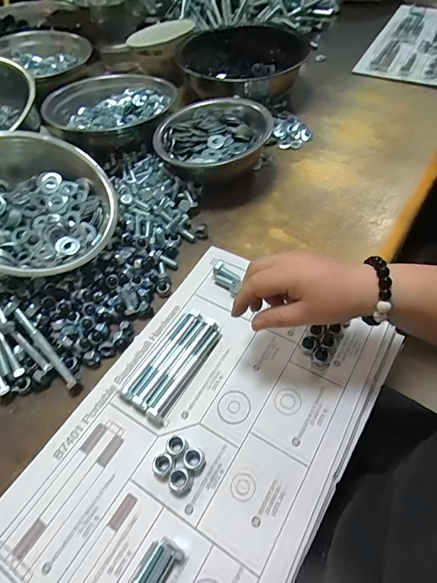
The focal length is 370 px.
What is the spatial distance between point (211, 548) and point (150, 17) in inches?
41.73

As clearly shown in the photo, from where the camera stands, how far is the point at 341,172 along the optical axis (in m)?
0.578

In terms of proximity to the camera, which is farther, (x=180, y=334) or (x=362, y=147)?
(x=362, y=147)

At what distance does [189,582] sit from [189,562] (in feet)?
0.039

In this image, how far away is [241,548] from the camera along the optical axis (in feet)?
0.932

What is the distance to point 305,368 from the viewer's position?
36.5cm

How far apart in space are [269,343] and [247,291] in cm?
9.0

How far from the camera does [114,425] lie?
1.141ft

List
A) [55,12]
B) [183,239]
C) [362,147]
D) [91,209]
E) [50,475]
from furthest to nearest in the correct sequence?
[55,12] → [362,147] → [183,239] → [91,209] → [50,475]

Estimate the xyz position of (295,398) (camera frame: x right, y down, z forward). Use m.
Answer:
(0.072, 0.101, 0.350)

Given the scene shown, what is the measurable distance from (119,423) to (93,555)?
0.101 metres

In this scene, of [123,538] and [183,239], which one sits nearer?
[123,538]

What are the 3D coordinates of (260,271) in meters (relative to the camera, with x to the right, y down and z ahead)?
(0.035, -0.017, 0.314)

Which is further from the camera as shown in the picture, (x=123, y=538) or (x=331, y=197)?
(x=331, y=197)

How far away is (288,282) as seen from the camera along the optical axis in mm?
299

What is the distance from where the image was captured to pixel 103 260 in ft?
1.532

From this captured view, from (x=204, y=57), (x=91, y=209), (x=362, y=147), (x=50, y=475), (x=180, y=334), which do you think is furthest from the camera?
(x=204, y=57)

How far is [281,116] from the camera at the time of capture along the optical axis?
667 mm

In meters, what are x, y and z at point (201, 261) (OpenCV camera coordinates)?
(-0.021, -0.037, 0.463)

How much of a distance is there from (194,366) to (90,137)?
43.2cm

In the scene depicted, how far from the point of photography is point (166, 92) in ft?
2.240

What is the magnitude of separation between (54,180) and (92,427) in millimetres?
318

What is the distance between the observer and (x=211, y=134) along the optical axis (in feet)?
1.946
